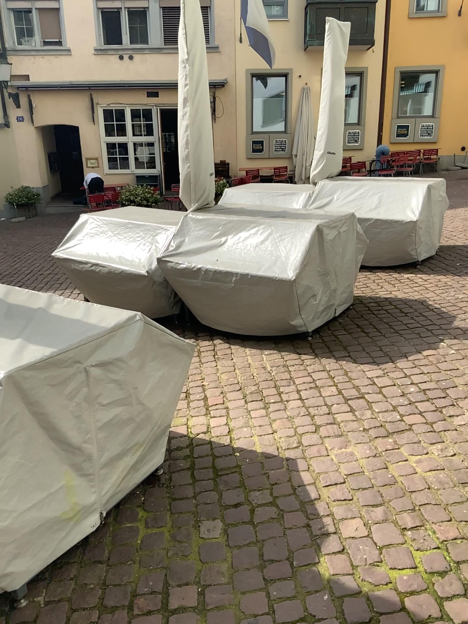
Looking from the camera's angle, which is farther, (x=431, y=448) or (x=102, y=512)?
(x=431, y=448)

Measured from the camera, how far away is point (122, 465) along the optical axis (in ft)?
7.15

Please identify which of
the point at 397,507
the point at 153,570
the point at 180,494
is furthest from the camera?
the point at 180,494

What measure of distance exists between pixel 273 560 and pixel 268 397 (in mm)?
1285

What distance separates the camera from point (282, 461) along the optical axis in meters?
2.47

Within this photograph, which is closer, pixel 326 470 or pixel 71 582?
pixel 71 582

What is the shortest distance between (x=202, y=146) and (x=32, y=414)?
315 centimetres

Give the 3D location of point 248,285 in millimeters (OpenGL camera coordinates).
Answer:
(111, 142, -3693)

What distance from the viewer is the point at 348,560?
6.06 ft

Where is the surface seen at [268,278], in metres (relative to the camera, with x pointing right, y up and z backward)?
(0.24, 0.19, -3.59)

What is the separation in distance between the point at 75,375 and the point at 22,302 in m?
0.68

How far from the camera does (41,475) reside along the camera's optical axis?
179 cm

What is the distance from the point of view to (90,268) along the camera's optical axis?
4.78 m

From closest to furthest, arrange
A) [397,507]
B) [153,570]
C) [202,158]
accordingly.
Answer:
[153,570], [397,507], [202,158]

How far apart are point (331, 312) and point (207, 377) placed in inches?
48.3

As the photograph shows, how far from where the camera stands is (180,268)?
401 cm

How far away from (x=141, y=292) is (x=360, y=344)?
1822mm

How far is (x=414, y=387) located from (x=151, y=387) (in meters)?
1.60

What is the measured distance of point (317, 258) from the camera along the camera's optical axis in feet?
12.6

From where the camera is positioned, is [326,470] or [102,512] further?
[326,470]

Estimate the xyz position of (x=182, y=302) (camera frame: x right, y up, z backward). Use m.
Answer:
(-0.41, 0.02, -4.24)

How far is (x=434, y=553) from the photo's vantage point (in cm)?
183

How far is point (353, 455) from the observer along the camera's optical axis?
95.9 inches
